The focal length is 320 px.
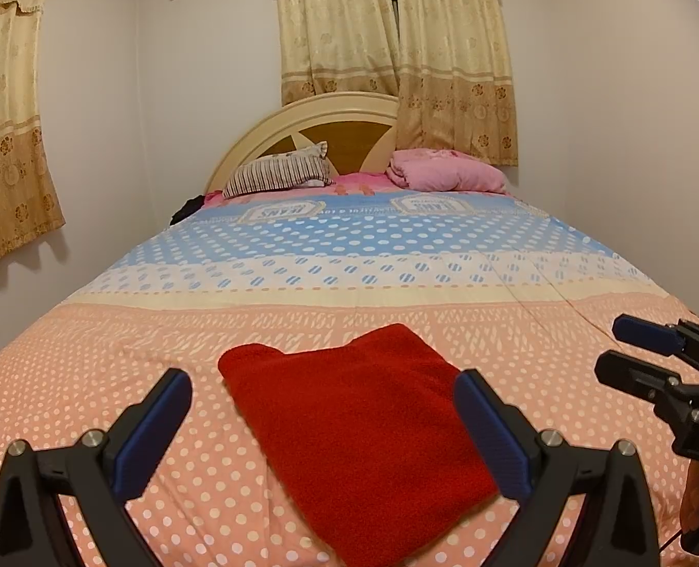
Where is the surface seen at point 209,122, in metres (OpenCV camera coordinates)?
(-0.936, -1.108, 1.798)

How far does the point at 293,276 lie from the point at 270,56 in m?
1.796

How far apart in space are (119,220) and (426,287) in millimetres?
2001

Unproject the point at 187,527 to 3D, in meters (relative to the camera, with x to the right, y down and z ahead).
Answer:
(-0.136, 0.219, 0.188)

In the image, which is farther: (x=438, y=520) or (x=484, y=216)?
(x=484, y=216)

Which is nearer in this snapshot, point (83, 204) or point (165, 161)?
point (83, 204)

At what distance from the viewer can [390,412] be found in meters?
0.267

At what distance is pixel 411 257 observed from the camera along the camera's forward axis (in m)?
0.714

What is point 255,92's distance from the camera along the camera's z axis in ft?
5.650

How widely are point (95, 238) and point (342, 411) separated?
1936mm

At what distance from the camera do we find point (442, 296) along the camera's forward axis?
553mm

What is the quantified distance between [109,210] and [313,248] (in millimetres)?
1650

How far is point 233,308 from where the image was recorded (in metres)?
0.536

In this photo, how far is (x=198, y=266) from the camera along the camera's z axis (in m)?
0.721

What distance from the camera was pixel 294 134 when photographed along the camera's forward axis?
1802 mm

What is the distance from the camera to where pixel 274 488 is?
239 mm

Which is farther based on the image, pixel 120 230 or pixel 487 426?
pixel 120 230
